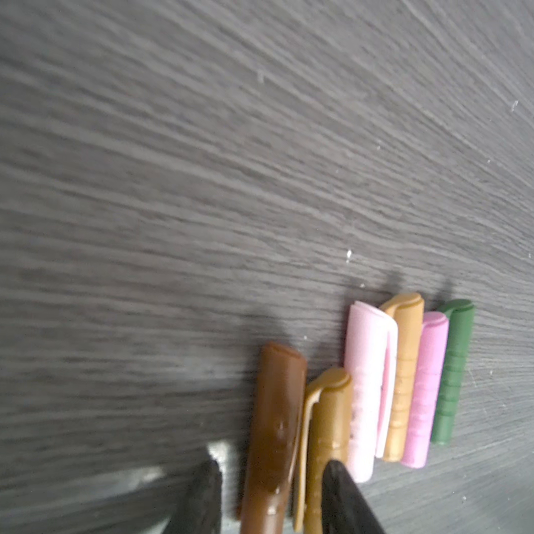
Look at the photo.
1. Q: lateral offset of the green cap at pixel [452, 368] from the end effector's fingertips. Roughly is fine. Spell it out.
eight centimetres to the right
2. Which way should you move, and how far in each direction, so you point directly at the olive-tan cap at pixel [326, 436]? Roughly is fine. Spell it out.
two centimetres to the right; zero centimetres up
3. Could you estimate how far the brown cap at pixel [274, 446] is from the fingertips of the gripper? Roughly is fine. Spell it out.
one centimetre
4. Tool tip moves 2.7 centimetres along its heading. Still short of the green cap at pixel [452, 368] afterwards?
yep
